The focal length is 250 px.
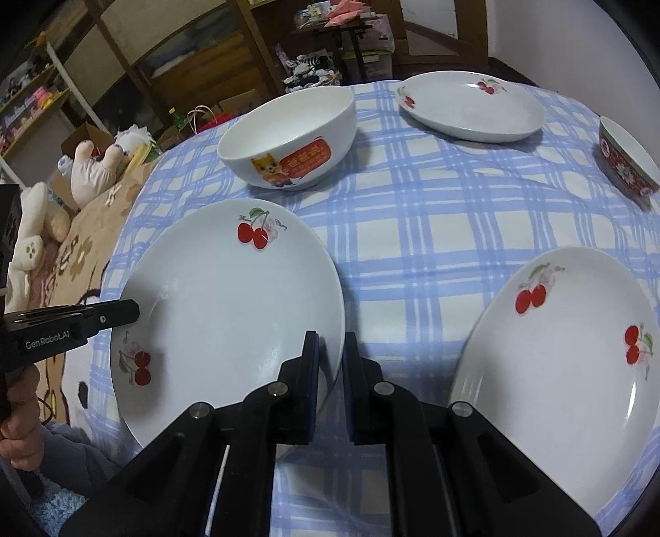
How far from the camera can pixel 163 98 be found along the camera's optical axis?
3.266 feet

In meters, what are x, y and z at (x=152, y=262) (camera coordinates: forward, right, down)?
(0.171, -0.145, -0.009)

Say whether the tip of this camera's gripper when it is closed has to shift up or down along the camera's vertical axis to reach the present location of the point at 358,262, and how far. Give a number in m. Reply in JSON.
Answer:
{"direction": "up", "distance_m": 0.044}

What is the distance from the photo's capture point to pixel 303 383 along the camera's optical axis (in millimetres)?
81

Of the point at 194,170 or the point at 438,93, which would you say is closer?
the point at 438,93

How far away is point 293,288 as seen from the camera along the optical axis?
152 millimetres

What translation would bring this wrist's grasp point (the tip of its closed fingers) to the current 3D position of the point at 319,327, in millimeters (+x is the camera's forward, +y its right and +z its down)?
(1, -7, -9)

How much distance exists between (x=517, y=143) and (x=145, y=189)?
0.543 metres

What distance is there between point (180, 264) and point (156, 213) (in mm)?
196

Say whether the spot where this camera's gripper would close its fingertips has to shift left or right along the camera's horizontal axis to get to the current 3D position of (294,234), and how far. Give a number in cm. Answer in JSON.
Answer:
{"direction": "left", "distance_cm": 2.2}

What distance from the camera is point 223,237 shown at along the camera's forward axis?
0.178 meters

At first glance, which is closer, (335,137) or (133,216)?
(335,137)

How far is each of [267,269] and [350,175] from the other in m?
0.109

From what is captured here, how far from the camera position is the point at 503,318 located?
0.115 m

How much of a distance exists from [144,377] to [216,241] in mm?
124

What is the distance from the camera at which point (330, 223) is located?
0.185 metres

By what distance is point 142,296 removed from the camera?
0.550 ft

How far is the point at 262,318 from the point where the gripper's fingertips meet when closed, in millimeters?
51

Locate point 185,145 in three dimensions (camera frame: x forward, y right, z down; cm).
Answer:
(38.2, -27.4, -24.3)

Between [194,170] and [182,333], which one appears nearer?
[182,333]

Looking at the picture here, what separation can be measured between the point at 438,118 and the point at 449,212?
6.35 inches

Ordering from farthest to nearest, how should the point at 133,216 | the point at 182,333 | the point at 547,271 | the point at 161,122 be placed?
the point at 161,122 > the point at 133,216 > the point at 182,333 > the point at 547,271

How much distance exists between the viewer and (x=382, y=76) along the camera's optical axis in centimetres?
115.5

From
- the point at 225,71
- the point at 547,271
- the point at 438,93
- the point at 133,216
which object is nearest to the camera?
the point at 547,271

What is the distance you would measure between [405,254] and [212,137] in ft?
1.302

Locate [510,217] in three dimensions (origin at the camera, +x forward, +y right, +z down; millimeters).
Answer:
(144, 128, -40)

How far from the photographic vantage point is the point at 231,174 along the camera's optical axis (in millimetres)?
281
